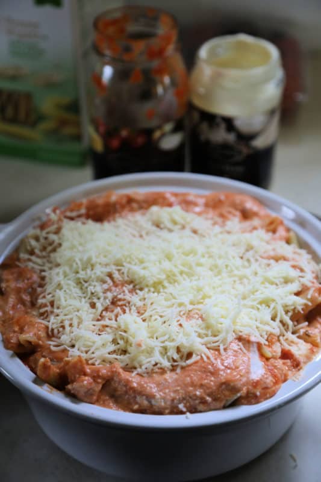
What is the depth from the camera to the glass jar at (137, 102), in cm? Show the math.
Edge pixels: (133, 5), (133, 173)
Physical size parallel to the image plane ~ 14.0 cm
Apparent size = 173 - 5 = 168 px
Focal length ~ 840 px
Depth = focal length * physical size / apparent size = 840 * 14.0 / 168 = 70.0 cm
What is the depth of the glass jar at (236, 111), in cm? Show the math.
Edge pixels: (242, 33), (225, 177)
Physical size parallel to the image plane ~ 12.2 cm
Apparent size = sqrt((242 - 225)**2 + (177 - 33)**2) = 145 px
Depth = focal length * physical size / apparent size = 840 * 12.2 / 145 = 70.7 cm
